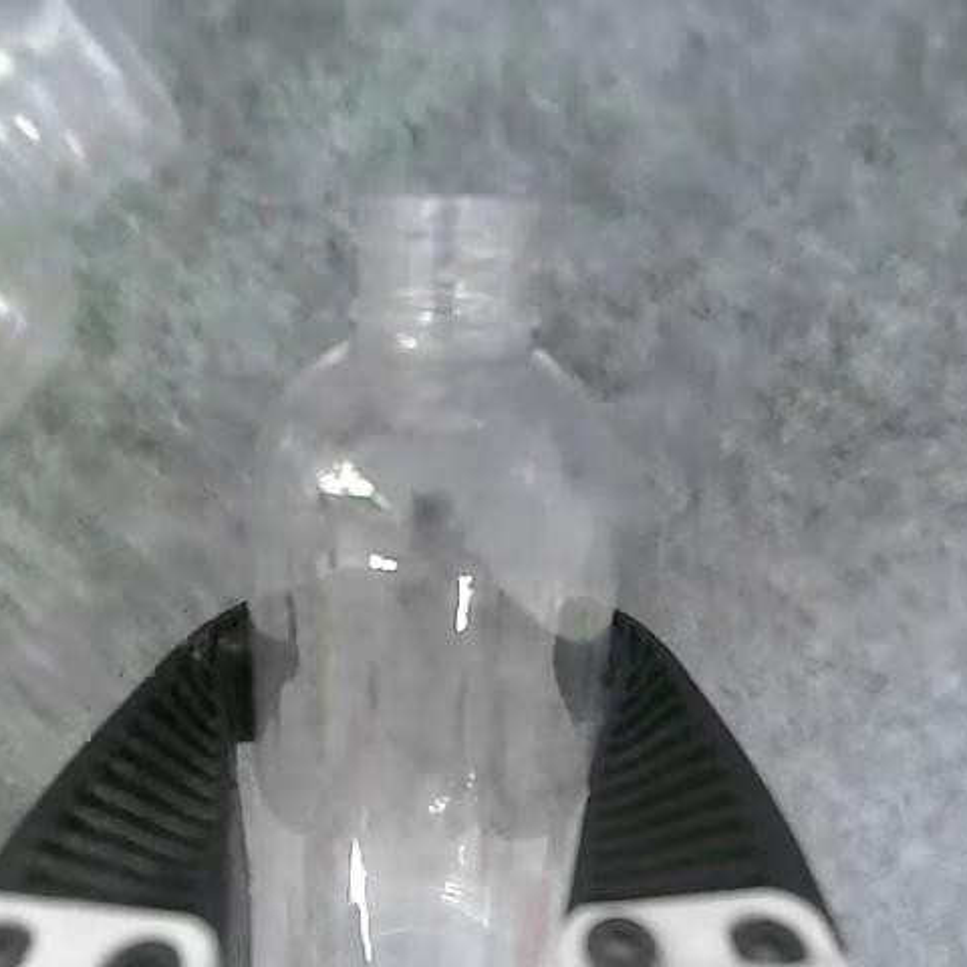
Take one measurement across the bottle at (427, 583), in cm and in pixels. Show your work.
Actual size: about 4.8 cm
Opposite edges: (255, 579), (615, 588)
Apparent size = sqrt((615 - 255)^2 + (588 - 579)^2) = 360 px
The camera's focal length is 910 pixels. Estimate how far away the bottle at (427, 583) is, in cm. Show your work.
Depth = focal length * actual size / apparent size = 910 * 4.8 / 360 = 12.1 cm
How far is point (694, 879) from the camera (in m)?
0.083
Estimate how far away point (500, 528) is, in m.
0.114
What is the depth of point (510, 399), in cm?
11.0
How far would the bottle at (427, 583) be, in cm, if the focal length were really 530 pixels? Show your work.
Depth = focal length * actual size / apparent size = 530 * 4.8 / 360 = 7.1 cm
